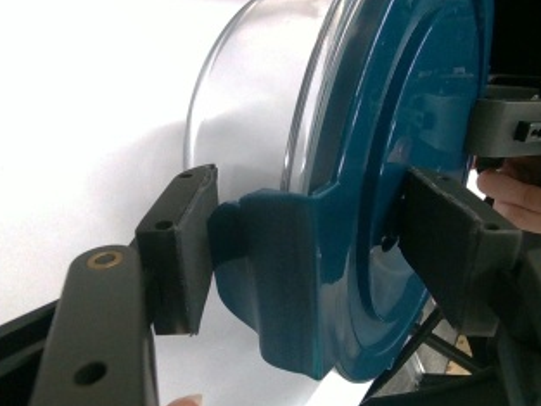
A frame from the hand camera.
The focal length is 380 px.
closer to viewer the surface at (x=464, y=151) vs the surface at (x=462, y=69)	surface at (x=462, y=69)
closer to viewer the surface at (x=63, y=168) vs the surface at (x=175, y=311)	surface at (x=175, y=311)
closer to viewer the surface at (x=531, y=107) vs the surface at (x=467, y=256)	surface at (x=467, y=256)
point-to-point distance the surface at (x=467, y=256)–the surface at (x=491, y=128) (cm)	10
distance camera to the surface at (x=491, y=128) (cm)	15
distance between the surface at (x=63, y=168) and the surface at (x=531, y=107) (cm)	18
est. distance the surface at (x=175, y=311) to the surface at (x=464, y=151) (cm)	14
